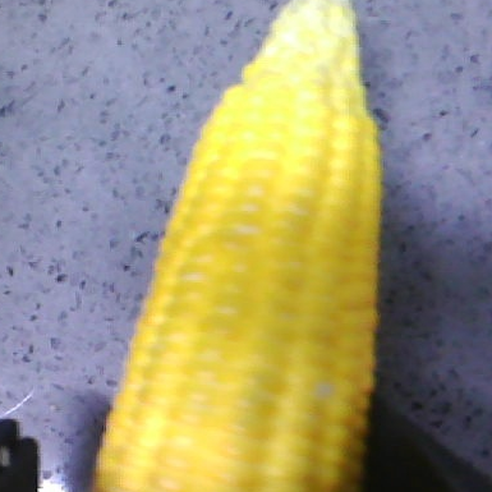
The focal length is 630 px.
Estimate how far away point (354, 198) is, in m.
0.110
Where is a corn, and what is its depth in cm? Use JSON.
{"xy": [230, 468], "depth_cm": 9.3}
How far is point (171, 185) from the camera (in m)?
0.156
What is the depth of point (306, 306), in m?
0.101
